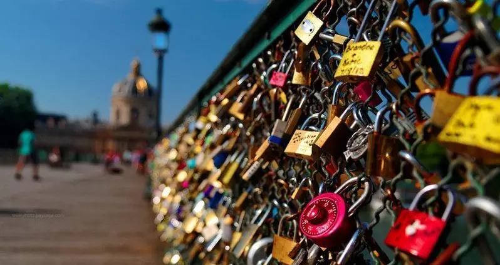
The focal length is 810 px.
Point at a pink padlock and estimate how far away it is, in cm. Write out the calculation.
Position in the image: (332, 215)
Edges: (309, 239), (368, 180)
Size in the image = √((368 − 309)² + (239 − 180)²) = 83 px
True size ≈ 8.0 cm
Depth = focal length × true size / size in the image = 810 × 8.0 / 83 = 78.1 cm
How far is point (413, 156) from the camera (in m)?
0.67
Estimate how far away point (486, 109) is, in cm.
56.2
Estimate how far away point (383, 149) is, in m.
0.70
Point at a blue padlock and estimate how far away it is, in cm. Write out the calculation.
Position in the image: (449, 50)
Edges: (443, 37), (472, 74)
Size in the image = √((472 − 443)² + (74 − 37)²) = 47 px
True size ≈ 3.7 cm
Depth = focal length × true size / size in the image = 810 × 3.7 / 47 = 63.8 cm
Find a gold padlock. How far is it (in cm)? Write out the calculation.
Position in the image: (383, 151)
Edges: (383, 108), (383, 178)
Size in the image = 178 − 108 = 70 px
True size ≈ 6.0 cm
Depth = focal length × true size / size in the image = 810 × 6.0 / 70 = 69.4 cm
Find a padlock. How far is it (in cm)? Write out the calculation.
Position in the image: (419, 227)
Edges: (401, 250), (448, 189)
Size in the image = √((448 − 401)² + (250 − 189)²) = 77 px
True size ≈ 6.0 cm
Depth = focal length × true size / size in the image = 810 × 6.0 / 77 = 63.1 cm
